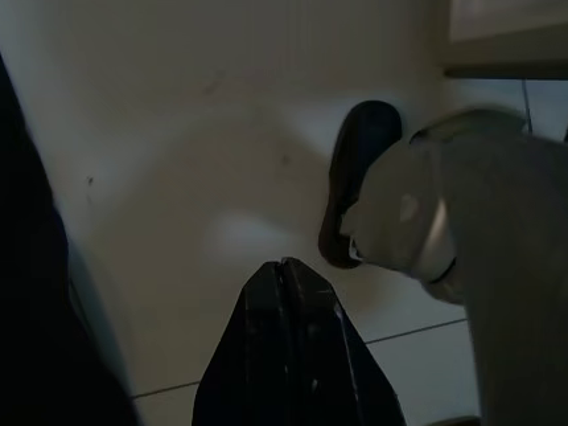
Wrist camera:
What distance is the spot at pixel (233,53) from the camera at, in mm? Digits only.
567

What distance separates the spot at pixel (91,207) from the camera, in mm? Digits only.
579

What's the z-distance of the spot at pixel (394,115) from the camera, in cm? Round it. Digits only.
56

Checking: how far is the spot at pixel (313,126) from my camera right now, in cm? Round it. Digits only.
59

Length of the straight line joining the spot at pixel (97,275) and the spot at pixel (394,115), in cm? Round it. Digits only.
37

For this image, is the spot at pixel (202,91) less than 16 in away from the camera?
no

